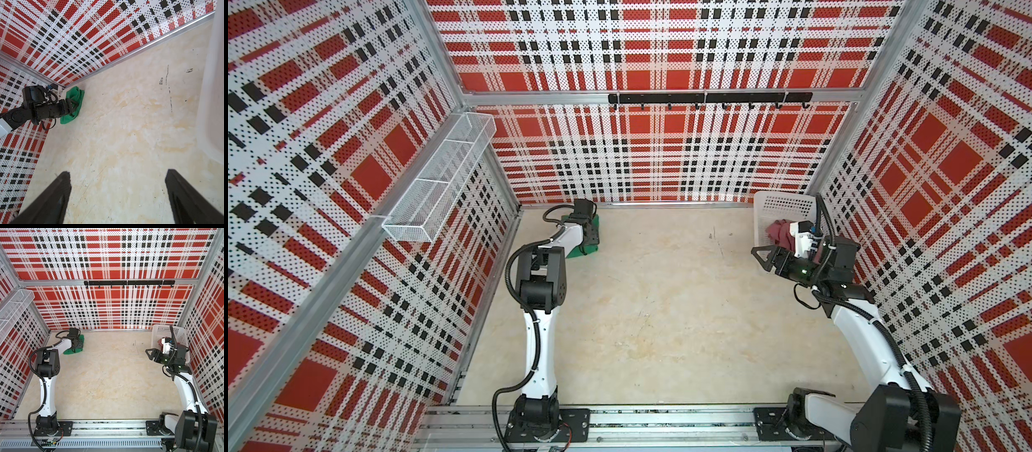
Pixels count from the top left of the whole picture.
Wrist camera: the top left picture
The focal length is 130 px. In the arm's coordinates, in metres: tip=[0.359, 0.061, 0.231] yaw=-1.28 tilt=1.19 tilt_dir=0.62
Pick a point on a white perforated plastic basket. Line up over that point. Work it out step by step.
White perforated plastic basket: pixel (217, 96)
Spot straight below the gripper: (189, 193)
Error right in the image ≈ 0.095 m
Error up in the image ≈ 0.106 m
Image right, in the arm's axes = (cos(yaw), sin(yaw)) = (cos(-1.28), sin(-1.28)) = (0.287, -0.958)
Image up, in the arm's axes = (-sin(yaw), cos(yaw)) = (0.958, 0.287)
Move = error right * image right + error up * image up = 0.095 * (0.287, -0.958) + 0.106 * (0.958, 0.287) = (0.129, -0.061) m
Goal = tip + move = (0.359, 0.061) + (0.129, -0.061) = (0.488, 0.000) m
Length of the move = sqrt(0.129^2 + (-0.061)^2) = 0.143 m
Lined up before moving (within 0.02 m)? 0.143 >= 0.02, so no
